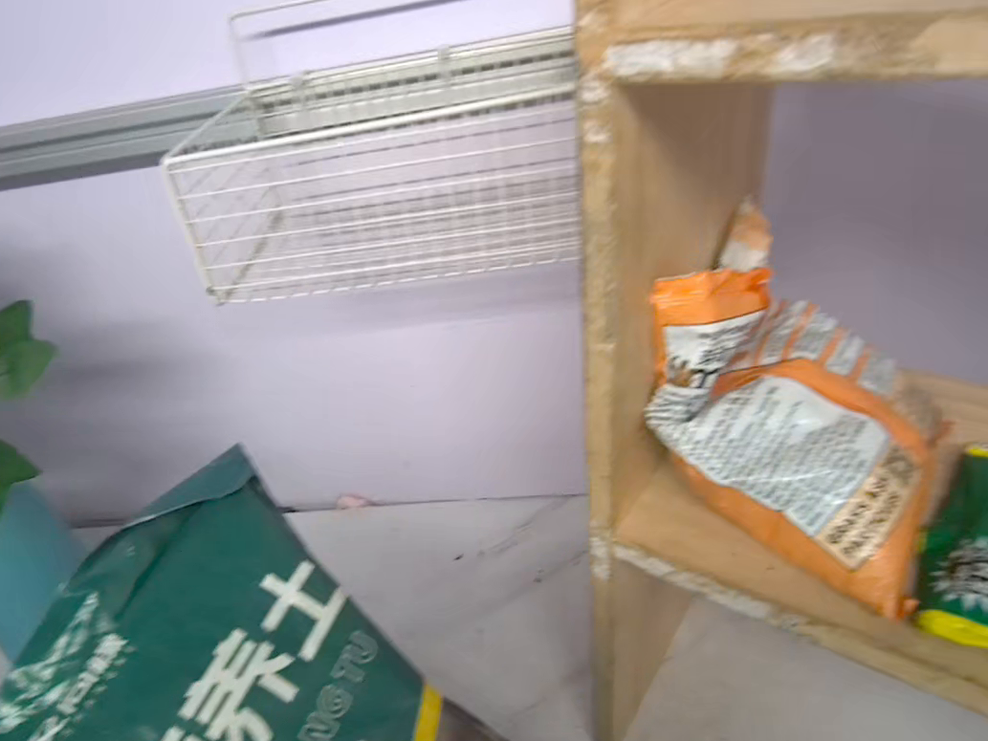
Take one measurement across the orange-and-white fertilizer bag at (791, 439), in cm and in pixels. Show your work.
Real size: about 10.8 cm
Endpoints: (715, 509), (885, 355)
Apparent size = sqrt((885 - 715)^2 + (509 - 355)^2) = 229 px
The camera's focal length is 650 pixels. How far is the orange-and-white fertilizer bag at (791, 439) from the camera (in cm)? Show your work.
Depth = focal length * real size / apparent size = 650 * 10.8 / 229 = 30.7 cm
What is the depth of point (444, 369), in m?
0.59
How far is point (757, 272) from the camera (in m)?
0.30
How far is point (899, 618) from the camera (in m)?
0.27
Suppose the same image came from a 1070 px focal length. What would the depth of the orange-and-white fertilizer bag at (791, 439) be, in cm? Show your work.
Depth = focal length * real size / apparent size = 1070 * 10.8 / 229 = 50.5 cm
